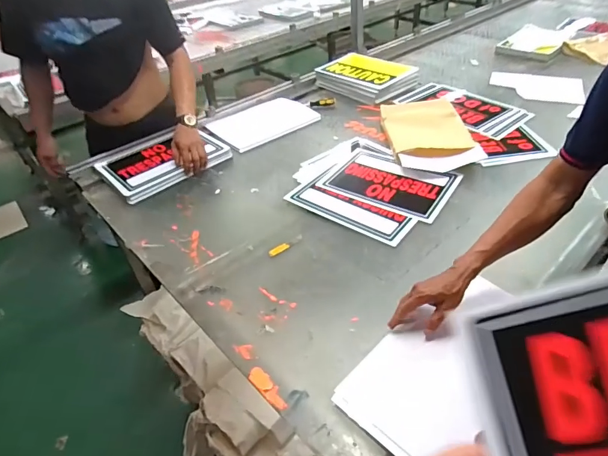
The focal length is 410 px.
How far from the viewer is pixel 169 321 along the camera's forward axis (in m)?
1.310

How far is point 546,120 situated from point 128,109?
142.6 centimetres

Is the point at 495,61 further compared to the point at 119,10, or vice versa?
the point at 495,61

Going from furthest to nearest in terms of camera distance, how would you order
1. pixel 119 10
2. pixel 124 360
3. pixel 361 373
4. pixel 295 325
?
pixel 124 360
pixel 119 10
pixel 295 325
pixel 361 373

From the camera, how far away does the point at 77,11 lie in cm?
129.0

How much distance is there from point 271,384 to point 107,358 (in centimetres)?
164.2

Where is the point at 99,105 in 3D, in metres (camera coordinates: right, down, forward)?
(-0.696, -0.418, 1.467)

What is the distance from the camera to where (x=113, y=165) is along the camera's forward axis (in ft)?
4.424

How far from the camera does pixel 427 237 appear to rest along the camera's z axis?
3.227 feet

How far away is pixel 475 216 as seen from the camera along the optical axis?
3.275 ft

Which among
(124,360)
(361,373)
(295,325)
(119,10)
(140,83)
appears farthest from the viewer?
(124,360)

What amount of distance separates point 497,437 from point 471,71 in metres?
1.789

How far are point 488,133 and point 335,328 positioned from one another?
92.3cm

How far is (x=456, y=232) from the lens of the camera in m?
0.973

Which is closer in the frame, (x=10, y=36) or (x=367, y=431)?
(x=367, y=431)

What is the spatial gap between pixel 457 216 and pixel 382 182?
246mm

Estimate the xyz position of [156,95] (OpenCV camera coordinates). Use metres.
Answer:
(-0.527, -0.477, 1.530)

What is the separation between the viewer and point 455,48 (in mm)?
1985

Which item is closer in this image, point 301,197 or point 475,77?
point 301,197

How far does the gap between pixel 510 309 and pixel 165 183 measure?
1.162 m

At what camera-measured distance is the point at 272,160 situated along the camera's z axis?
134.5 centimetres

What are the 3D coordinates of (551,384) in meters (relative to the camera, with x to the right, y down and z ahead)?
(0.184, 0.116, 0.295)

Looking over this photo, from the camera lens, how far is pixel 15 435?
5.484 ft
